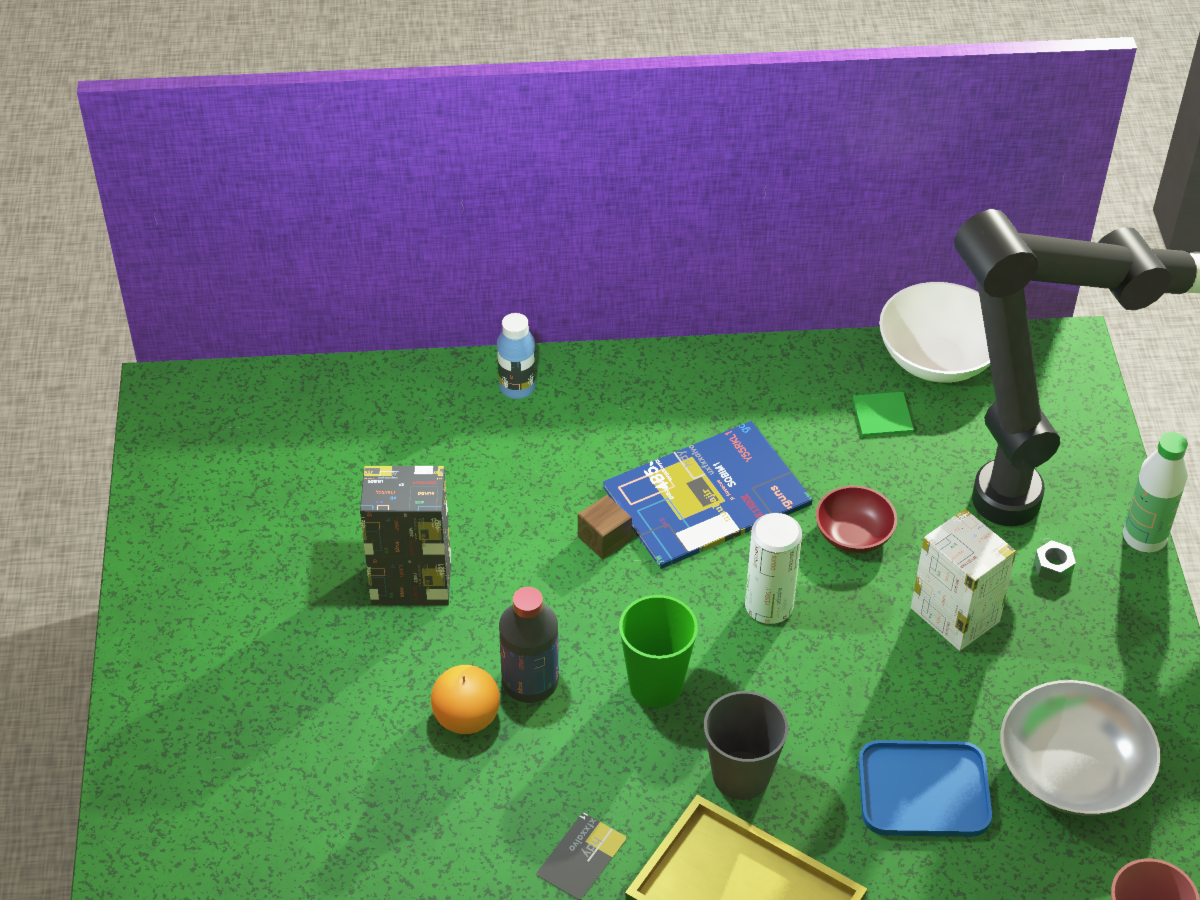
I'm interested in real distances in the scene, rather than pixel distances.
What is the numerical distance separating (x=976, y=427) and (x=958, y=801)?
0.520 meters

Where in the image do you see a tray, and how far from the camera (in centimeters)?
[924, 788], 226.6 centimeters

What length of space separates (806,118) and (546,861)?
37.22 inches

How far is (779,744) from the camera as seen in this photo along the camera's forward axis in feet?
7.308

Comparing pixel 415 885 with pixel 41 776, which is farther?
pixel 41 776

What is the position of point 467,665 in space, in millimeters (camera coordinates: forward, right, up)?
(2299, -138, -225)

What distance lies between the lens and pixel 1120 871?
6.914 feet

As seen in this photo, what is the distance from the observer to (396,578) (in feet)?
7.815

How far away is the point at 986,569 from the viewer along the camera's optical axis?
7.541 feet

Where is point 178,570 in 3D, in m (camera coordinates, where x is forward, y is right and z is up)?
(2.450, -0.468, -0.134)

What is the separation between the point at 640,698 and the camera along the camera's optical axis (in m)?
2.328

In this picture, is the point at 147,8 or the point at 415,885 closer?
the point at 415,885

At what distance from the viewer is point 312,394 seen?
2.624m

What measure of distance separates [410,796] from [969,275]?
41.33 inches

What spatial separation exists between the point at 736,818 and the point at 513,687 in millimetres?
276

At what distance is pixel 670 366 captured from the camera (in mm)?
2658

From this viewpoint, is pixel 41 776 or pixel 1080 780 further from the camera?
pixel 41 776

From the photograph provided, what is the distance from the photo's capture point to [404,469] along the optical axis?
2.332 m

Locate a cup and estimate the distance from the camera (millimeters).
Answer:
(657, 647), 2348 millimeters
